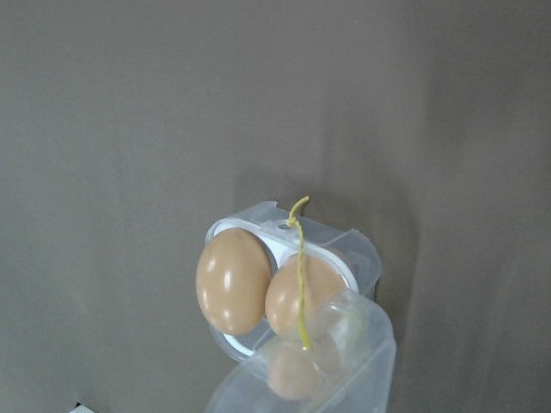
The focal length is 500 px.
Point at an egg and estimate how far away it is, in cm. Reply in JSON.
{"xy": [233, 279], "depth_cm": 27.1}
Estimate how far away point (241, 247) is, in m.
0.279
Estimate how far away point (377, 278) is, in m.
0.281
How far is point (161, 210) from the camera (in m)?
0.384
